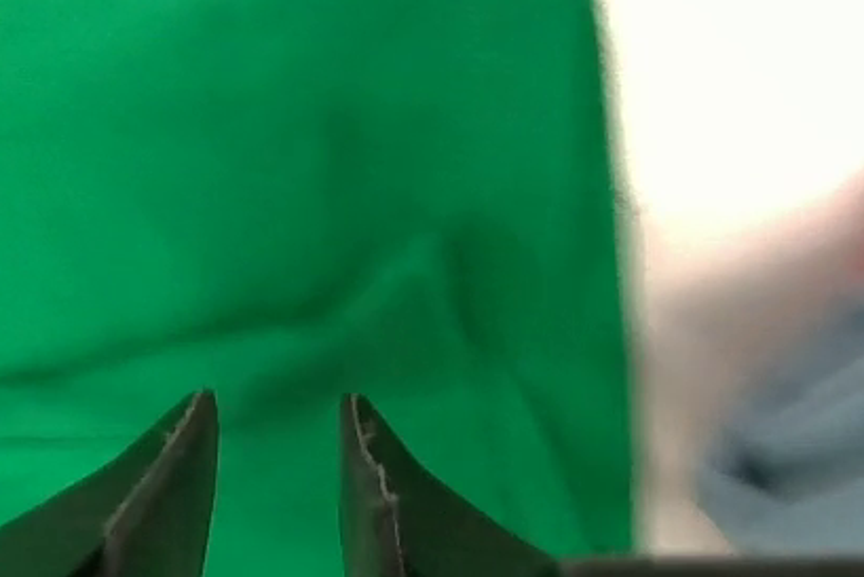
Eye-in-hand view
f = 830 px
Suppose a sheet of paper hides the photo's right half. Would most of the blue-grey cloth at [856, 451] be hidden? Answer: Yes.
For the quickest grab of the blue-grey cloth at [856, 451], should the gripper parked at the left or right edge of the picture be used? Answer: Right.
